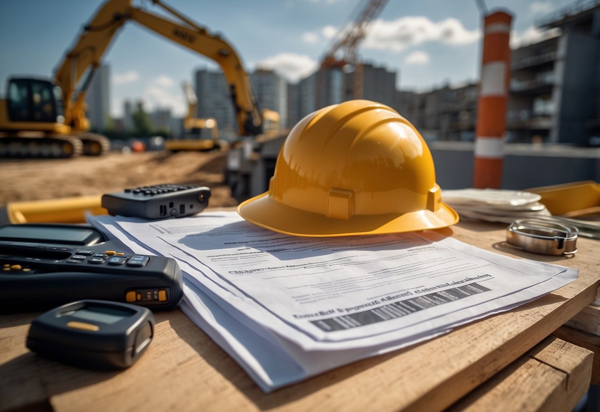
Estimate the distance between the camera and the hard hat brim at column 335, row 226.
(A) 51.6cm
(B) 152.0cm
(C) 88.6cm
(D) 261.0cm
(A) 51.6cm
Determine the length of the white paper document at column 326, row 287.
(A) 20.3cm
(B) 42.6cm
(B) 42.6cm
I want to know how far the white paper document at column 326, row 287 is from the camera.
(A) 20.2cm
(B) 36.3cm
(C) 65.2cm
(B) 36.3cm
Next, the distance between the handheld electronic device at column 93, row 334 and the hard hat brim at column 335, row 226.
(A) 20.2cm
(B) 30.6cm
(B) 30.6cm
What is the maximum extent of the handheld electronic device at column 93, row 334?
(A) 0.9cm
(B) 8.4cm
(C) 1.8cm
(D) 3.9cm
(B) 8.4cm
Need the closer of the yellow hard hat at column 351, row 178 and the handheld electronic device at column 93, row 334 to the camera.
(A) the yellow hard hat
(B) the handheld electronic device
(B) the handheld electronic device
